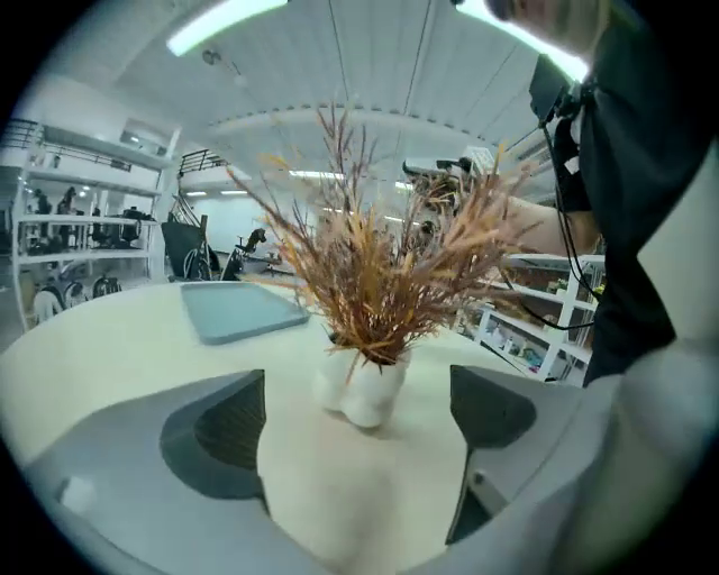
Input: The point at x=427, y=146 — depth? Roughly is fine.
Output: 210 centimeters.
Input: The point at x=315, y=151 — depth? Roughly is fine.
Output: 275 centimeters.
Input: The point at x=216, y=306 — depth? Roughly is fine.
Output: 33 centimeters.
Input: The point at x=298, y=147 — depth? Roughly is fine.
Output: 265 centimeters.
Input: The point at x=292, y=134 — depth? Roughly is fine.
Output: 223 centimeters.
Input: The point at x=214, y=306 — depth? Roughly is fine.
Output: 33 centimeters.
